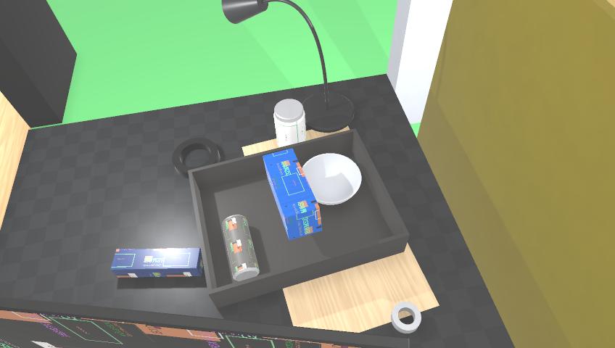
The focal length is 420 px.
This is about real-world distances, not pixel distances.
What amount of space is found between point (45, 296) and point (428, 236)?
0.806m

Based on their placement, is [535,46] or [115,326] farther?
[535,46]

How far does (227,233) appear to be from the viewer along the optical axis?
873mm

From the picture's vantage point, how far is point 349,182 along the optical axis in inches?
38.60

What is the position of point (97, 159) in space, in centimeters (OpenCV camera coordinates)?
(-53.4, -3.8, 107.0)

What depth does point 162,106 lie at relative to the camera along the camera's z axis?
251.1 cm

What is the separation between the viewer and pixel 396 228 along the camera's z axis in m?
0.873

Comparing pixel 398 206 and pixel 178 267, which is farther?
pixel 398 206

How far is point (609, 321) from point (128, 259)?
90.8 cm

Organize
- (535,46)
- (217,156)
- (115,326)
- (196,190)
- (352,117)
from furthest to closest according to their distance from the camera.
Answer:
(352,117)
(217,156)
(196,190)
(535,46)
(115,326)

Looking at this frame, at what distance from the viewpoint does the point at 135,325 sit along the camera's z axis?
334 millimetres

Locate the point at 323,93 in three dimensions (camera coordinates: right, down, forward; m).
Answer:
(0.043, -0.223, 1.162)

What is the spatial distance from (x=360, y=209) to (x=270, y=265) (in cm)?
23.6

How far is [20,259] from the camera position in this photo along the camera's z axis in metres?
0.908

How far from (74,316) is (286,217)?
46.5cm

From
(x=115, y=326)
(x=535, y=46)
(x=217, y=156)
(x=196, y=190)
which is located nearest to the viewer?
(x=115, y=326)

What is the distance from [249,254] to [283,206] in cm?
13.1

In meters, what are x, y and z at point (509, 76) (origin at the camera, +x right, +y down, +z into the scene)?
(0.435, -0.210, 0.906)

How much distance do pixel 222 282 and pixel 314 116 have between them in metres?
0.489

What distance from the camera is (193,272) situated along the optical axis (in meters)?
0.854

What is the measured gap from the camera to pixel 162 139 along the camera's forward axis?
110.3cm

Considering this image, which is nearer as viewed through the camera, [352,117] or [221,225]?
[221,225]

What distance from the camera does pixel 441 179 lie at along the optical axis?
4.475ft
